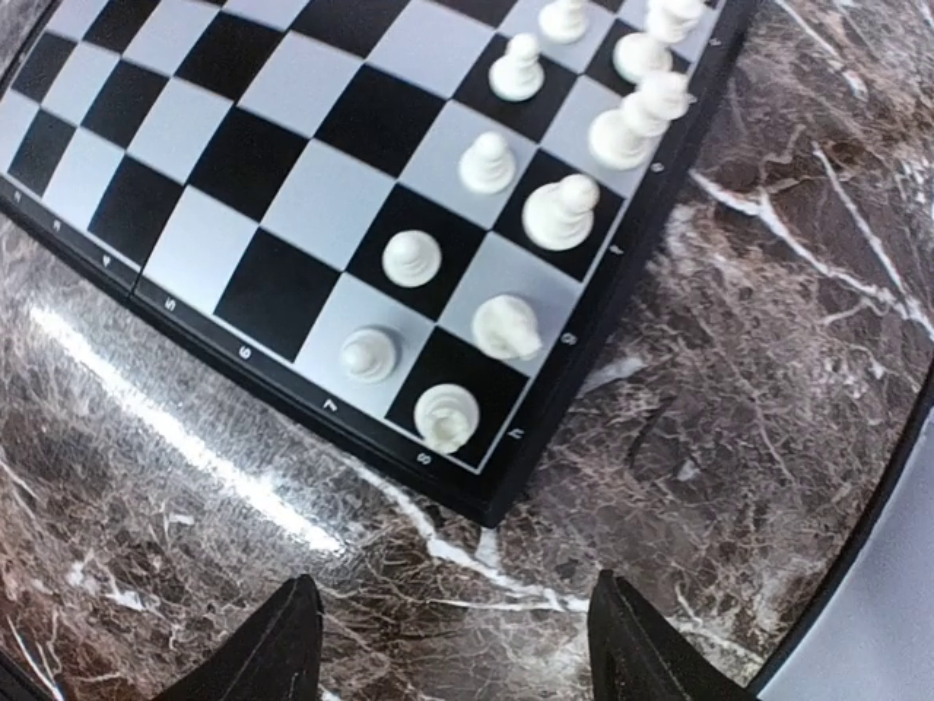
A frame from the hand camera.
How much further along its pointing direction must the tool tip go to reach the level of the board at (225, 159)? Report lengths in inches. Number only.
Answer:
3.6
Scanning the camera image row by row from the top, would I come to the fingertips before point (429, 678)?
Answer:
yes
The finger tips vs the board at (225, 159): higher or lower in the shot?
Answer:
lower
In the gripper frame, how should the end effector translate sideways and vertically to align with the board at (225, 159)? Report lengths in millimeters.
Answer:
left 74 and up 82
